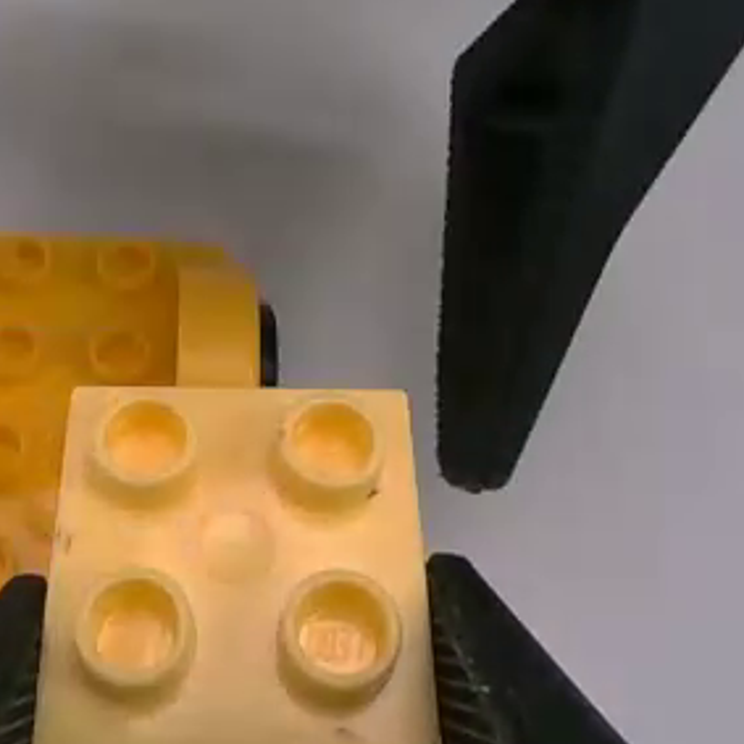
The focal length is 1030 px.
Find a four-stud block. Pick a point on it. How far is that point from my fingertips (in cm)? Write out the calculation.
Where the fingertips would meet: pixel (230, 624), depth ≈ 9.5 cm
Four-stud block: pixel (235, 640), depth ≈ 8.2 cm
Ahead = object depth − fingertip depth = 8.2 − 9.5 = -1.3 cm
Right of the fingertips ≈ 0.0 cm
Down from the fingertips ≈ -0.3 cm
Straight-line distance = √(ahead² + right² + down²) = √((-1.3)² + 0.0² + (-0.3)²) = 1.3 cm
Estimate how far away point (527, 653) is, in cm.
7.4
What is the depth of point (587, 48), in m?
0.126
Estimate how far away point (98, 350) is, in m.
0.149
